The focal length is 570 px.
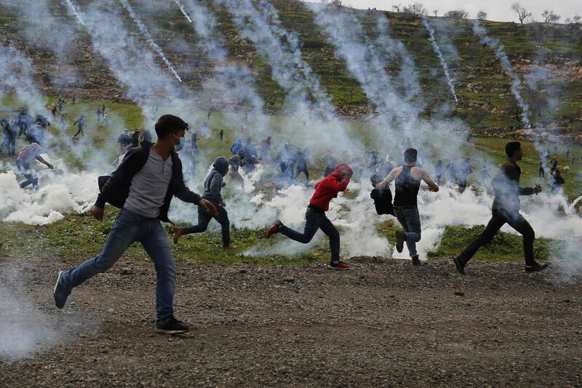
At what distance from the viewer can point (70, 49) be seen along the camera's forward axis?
191 ft

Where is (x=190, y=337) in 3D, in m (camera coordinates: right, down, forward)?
(-1.00, 1.43, 5.64)

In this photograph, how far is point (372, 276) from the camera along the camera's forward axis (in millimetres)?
8953

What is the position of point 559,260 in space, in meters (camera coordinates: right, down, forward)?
(5.14, 1.28, 10.84)

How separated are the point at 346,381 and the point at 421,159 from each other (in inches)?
948

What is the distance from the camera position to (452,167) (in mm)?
23328

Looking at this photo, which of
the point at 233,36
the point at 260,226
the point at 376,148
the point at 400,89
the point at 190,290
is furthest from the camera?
the point at 233,36

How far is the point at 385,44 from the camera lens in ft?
184

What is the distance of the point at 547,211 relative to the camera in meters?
19.0

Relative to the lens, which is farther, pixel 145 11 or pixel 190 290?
pixel 145 11

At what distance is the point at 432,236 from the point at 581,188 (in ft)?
52.7

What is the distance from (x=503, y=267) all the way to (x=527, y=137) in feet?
106

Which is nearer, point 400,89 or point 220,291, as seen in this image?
point 220,291

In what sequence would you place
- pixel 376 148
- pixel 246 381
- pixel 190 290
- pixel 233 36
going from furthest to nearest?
pixel 233 36
pixel 376 148
pixel 190 290
pixel 246 381

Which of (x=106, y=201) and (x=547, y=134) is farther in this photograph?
(x=547, y=134)

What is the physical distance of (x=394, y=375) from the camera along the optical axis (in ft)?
16.3

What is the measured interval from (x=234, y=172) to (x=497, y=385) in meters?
12.1

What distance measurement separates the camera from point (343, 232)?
1295cm

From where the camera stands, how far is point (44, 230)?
12.0 meters

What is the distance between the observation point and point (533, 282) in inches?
359

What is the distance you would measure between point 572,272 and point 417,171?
3250 mm

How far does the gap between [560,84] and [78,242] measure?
46.2 meters

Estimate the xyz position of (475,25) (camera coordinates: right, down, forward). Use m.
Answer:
(20.29, -18.49, 62.16)
